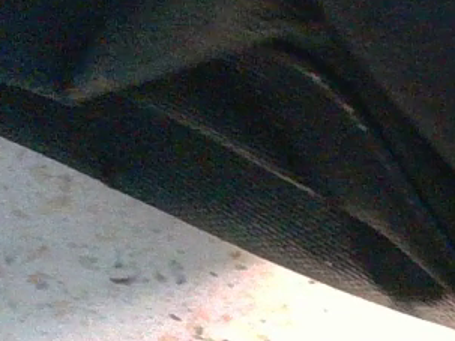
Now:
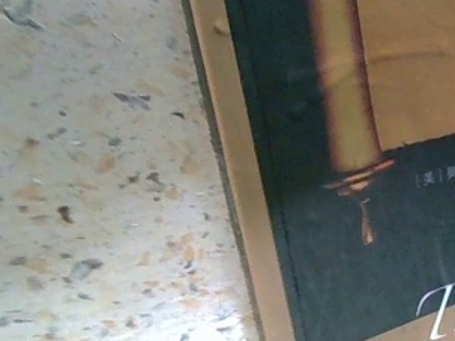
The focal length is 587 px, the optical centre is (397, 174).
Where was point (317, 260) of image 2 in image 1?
out of view
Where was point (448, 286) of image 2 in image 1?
out of view
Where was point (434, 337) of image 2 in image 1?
out of view
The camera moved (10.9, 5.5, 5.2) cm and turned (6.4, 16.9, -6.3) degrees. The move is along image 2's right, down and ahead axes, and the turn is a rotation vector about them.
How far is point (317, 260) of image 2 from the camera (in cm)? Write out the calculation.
In image 1: out of view, so can't triangulate
Depth by eye ≈ 12.9 cm
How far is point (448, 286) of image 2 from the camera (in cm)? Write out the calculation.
In image 1: out of view, so can't triangulate
Depth by eye ≈ 14.7 cm
